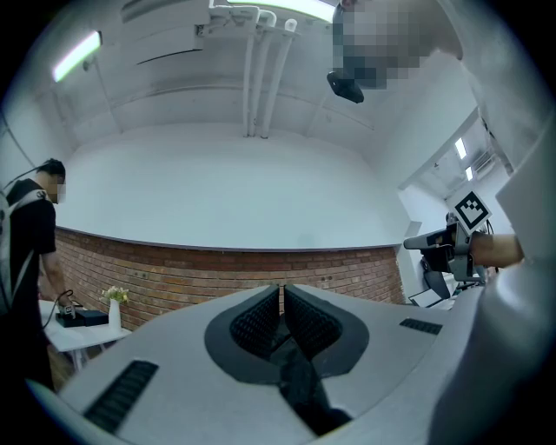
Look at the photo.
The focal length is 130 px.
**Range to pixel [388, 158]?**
1481 mm.

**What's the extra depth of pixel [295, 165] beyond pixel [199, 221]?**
501 mm.

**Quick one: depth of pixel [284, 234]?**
949 mm.

